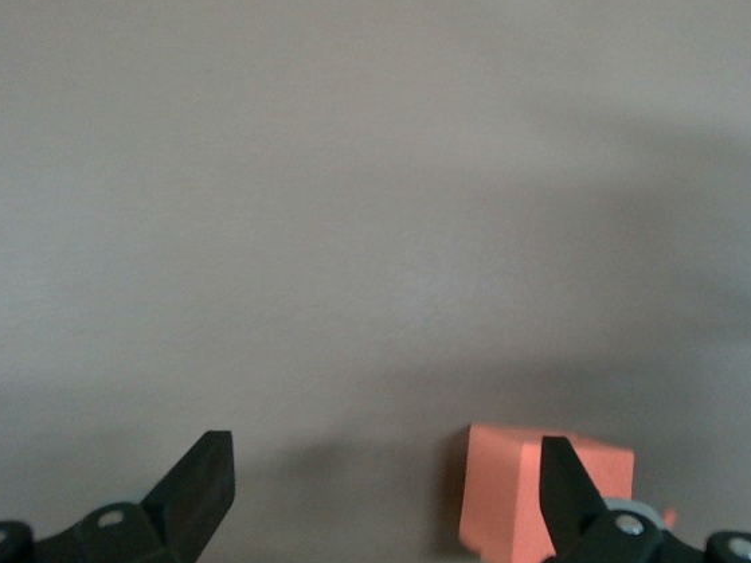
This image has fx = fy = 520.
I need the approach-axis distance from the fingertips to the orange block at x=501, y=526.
Estimated 6.1 cm.
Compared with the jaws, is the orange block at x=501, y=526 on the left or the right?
Looks like right.
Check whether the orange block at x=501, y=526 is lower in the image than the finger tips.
Yes.
